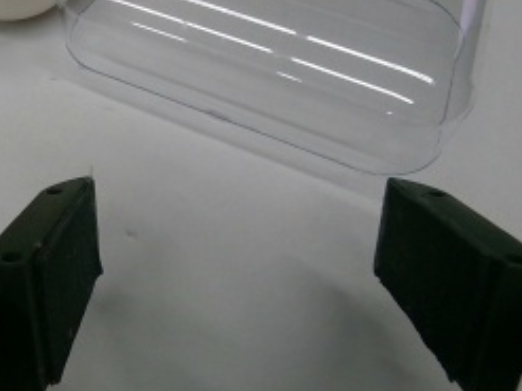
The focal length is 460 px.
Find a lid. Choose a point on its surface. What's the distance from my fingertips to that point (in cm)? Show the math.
Where the fingertips would meet: pixel (234, 218), depth ≈ 11.2 cm
Lid: pixel (311, 41), depth ≈ 16.2 cm
Ahead = object depth − fingertip depth = 16.2 − 11.2 = 5.0 cm
Right of the fingertips ≈ 3.1 cm
Down from the fingertips ≈ -6.0 cm
Total distance = √(ahead² + right² + down²) = √(5.0² + 3.1² + (-6.0)²) = 8.4 cm
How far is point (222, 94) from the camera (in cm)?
14.7
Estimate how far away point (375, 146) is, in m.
0.138
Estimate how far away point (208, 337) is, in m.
0.106
